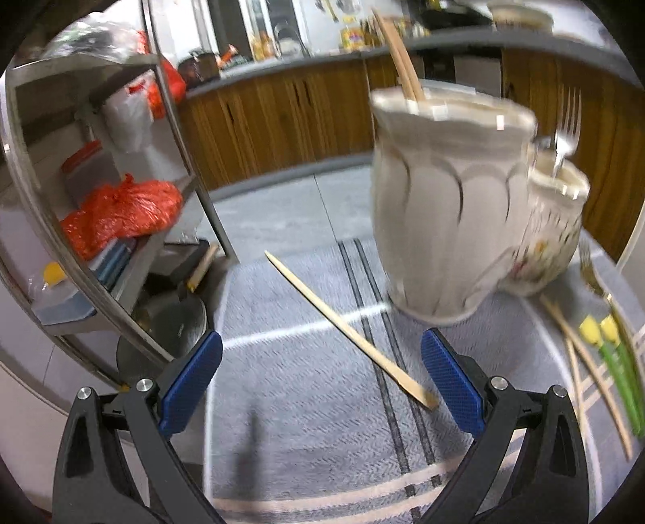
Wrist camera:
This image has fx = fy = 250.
Seen from the camera, the spot at (229, 89) lies at a depth of 42.3 inches.
Seen from the camera, the spot at (211, 178) lies at a depth of 56.3 inches.
Seen from the camera, the spot at (299, 477) lies at a depth of 3.8 inches.
